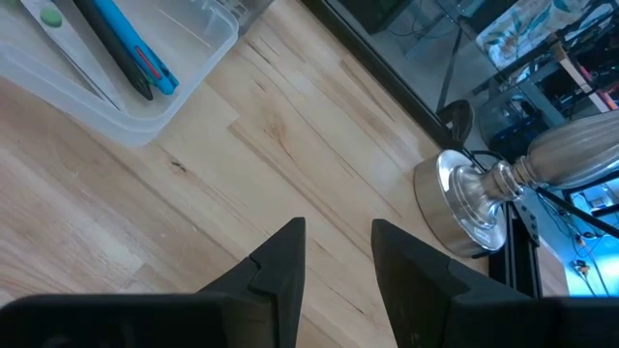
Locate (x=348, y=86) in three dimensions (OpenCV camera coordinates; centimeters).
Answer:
(4.5, -10.9, 37.7)

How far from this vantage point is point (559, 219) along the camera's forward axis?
322.6cm

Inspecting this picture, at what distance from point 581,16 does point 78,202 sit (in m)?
4.182

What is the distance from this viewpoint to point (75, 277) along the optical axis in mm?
150

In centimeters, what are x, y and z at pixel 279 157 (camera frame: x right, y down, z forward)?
(-2.7, -1.7, 26.2)

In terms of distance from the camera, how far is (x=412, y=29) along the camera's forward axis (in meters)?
2.995

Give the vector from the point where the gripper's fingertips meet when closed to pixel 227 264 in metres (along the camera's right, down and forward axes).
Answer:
(-0.063, 0.036, 0.087)

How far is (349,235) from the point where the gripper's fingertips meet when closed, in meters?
0.163

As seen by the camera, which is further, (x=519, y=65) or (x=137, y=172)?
(x=519, y=65)

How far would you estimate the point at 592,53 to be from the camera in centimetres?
265.4

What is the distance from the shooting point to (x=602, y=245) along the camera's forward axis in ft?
10.810

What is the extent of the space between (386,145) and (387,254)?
0.291 meters

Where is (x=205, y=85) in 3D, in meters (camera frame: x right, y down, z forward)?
(-0.085, -0.074, 0.252)

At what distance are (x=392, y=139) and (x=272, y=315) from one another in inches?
13.66

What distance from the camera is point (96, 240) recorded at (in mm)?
162

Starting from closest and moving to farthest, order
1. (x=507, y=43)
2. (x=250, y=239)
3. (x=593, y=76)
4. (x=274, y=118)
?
1. (x=250, y=239)
2. (x=274, y=118)
3. (x=593, y=76)
4. (x=507, y=43)

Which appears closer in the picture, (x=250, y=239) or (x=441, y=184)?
(x=250, y=239)

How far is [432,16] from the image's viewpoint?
10.307ft

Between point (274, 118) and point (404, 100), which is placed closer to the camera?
point (274, 118)

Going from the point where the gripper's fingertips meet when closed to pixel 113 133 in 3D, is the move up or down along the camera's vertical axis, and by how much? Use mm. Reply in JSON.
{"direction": "up", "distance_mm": 42}

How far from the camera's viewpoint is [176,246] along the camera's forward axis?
0.602 feet

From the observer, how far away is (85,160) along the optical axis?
17.6 centimetres

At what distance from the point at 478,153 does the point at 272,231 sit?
0.363 meters

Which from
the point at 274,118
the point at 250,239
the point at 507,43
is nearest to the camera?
the point at 250,239

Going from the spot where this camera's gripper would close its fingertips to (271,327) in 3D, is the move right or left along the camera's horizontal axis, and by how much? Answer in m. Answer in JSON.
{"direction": "left", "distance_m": 0.018}

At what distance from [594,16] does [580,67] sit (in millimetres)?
534

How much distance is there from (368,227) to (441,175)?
12.0cm
